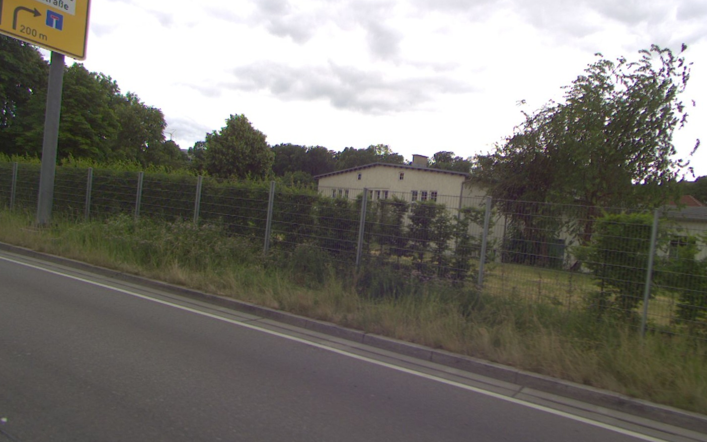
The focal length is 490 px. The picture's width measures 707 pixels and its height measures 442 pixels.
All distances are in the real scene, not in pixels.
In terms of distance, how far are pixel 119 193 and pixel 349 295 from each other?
11770mm

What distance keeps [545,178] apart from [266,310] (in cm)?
2116

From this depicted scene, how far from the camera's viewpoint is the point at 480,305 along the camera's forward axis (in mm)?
7690

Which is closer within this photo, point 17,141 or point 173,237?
point 173,237

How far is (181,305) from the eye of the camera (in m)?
7.89

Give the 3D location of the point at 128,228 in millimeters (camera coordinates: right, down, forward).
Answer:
(-5698, 197, 12905)

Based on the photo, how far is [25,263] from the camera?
34.3 feet

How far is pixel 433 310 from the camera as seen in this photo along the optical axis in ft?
23.7

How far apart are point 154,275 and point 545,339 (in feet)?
23.3

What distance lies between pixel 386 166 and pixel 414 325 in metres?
35.8

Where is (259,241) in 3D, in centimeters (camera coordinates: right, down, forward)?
(-208, 45, 1109)

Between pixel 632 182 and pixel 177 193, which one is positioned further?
pixel 632 182

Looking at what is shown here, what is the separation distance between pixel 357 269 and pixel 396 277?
93 centimetres

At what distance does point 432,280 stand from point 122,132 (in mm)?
42256

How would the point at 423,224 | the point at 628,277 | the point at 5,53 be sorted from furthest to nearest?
1. the point at 5,53
2. the point at 423,224
3. the point at 628,277

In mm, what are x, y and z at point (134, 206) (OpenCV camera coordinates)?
(-6941, -439, 16160)

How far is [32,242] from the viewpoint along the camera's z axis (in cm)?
1226

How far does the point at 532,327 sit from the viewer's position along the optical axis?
6.90 meters

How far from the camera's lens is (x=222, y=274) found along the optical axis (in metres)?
9.76

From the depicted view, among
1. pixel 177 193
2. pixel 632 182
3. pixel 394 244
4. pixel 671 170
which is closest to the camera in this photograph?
pixel 394 244

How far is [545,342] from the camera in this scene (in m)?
5.87

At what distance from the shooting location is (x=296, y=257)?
10.2m
